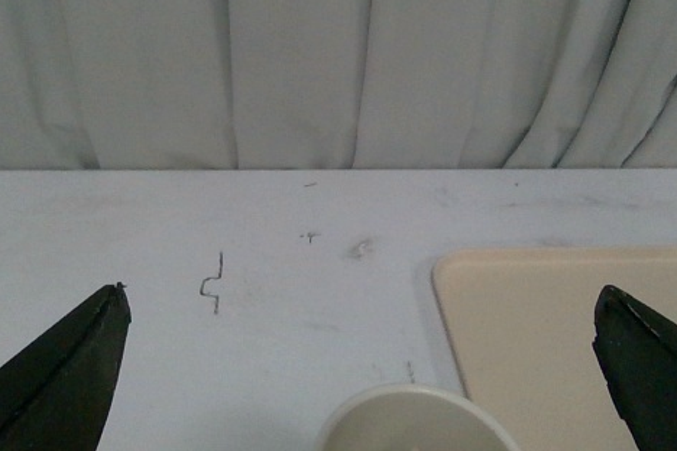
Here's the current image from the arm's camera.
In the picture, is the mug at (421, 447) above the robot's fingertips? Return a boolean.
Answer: False.
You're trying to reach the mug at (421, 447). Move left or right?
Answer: That's right.
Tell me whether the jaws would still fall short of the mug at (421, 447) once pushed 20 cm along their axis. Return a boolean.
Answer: False
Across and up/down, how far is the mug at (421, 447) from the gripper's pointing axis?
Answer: Move the gripper 5.7 cm to the right and 21.4 cm down.
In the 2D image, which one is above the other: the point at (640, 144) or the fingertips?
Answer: The point at (640, 144) appears above the fingertips in the 2D image.
